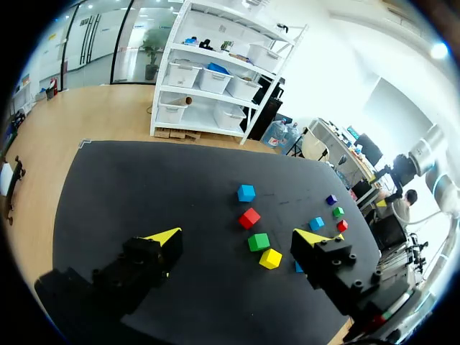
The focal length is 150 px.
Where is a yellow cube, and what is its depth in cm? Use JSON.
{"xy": [270, 259], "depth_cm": 25.3}
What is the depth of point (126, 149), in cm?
31.1
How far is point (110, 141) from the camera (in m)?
0.300
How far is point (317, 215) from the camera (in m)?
0.446
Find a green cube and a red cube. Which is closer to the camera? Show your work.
Green cube: pixel (257, 241), depth ≈ 27.2 cm
Red cube: pixel (249, 217), depth ≈ 30.3 cm
Depths: 27.2 < 30.3
Closer: green cube
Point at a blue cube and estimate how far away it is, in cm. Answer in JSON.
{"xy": [246, 193], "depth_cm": 34.7}
